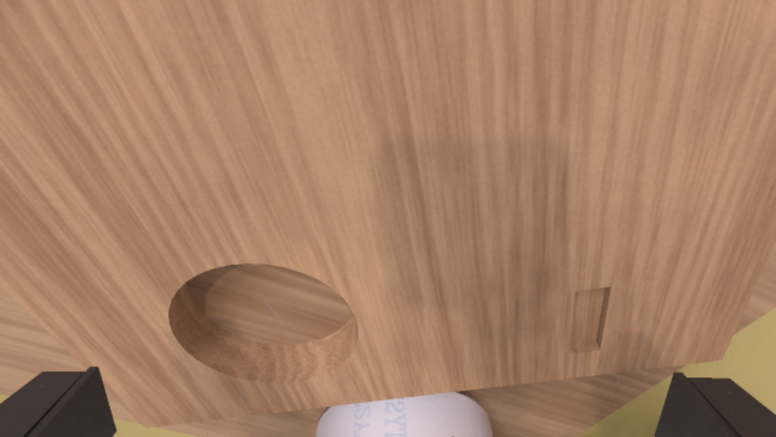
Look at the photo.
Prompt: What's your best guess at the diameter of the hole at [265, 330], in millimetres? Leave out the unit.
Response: 50

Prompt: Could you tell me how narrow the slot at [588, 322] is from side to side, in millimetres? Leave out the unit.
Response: 9

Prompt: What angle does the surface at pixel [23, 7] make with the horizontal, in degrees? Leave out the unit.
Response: 0

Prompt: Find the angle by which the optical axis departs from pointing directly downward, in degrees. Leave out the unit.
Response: 38

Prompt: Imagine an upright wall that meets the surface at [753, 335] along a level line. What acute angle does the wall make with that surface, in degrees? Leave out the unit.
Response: 90

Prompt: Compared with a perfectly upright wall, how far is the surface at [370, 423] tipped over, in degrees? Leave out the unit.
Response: 0

